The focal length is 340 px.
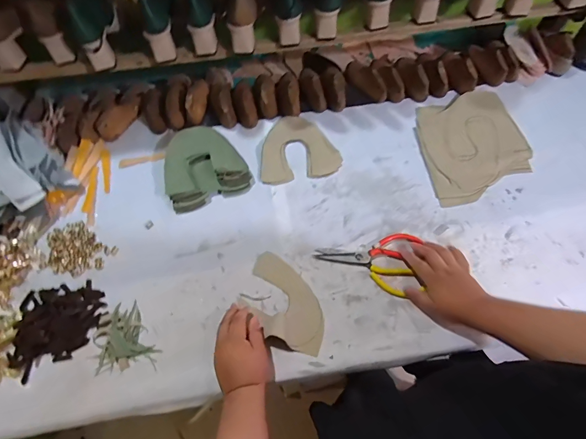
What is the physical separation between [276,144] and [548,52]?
679 mm

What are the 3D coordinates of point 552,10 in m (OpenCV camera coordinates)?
(0.590, -0.476, 0.781)

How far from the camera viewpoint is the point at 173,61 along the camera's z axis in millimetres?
778

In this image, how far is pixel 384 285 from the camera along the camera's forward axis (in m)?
0.624

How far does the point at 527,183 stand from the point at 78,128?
98.5cm

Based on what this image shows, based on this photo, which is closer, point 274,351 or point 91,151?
point 274,351

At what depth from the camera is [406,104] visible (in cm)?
82.5

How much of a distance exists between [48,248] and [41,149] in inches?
8.05

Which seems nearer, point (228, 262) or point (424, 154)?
point (228, 262)

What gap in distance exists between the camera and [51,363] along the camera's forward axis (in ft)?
1.969

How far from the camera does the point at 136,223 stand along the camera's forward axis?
714 millimetres

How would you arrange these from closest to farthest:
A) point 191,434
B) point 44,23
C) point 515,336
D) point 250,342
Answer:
point 515,336 < point 250,342 < point 44,23 < point 191,434

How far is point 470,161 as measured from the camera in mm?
729

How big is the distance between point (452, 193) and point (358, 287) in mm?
280

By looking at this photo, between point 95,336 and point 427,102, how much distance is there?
2.798ft

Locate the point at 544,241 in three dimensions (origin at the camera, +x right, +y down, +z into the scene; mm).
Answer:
(477, 42, 651)

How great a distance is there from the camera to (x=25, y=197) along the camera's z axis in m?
0.687

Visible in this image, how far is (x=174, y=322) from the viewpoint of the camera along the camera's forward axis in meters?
0.621

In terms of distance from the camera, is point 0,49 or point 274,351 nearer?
point 274,351

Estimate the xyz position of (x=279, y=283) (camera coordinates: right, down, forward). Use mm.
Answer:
(-25, 120, 646)

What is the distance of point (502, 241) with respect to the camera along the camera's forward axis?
25.79 inches

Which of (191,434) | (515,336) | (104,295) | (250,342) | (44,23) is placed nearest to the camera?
(515,336)

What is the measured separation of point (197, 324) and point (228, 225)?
0.199 m
